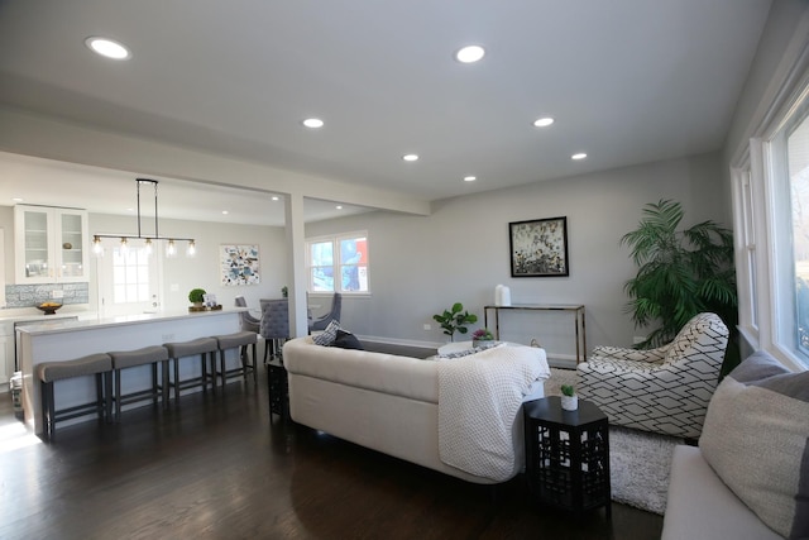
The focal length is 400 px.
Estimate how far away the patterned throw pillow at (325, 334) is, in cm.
325.6
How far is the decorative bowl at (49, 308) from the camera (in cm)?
575.4
